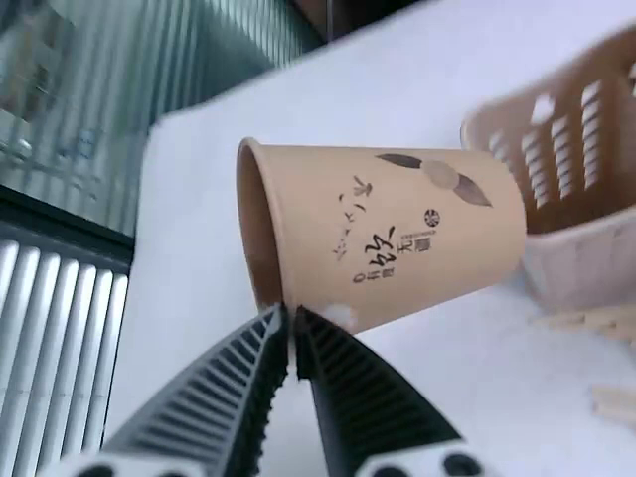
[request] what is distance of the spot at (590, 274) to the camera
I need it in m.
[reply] Roughly 0.230m.
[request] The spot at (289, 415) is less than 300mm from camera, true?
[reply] no
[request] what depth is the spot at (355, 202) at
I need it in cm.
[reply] About 14.4cm from the camera.
